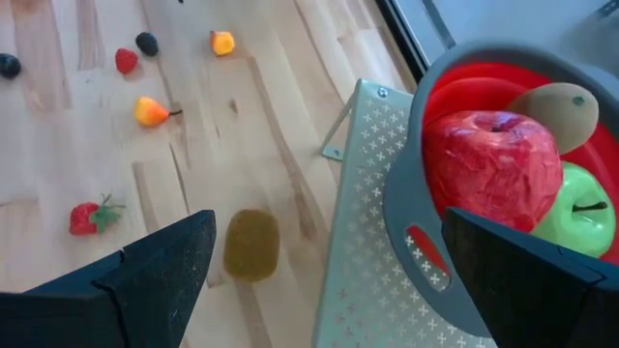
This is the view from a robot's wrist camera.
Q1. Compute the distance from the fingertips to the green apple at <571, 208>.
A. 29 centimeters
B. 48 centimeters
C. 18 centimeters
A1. C

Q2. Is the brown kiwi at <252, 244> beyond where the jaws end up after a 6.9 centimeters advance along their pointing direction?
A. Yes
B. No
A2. A

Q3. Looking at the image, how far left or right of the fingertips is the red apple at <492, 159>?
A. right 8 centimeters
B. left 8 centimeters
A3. A

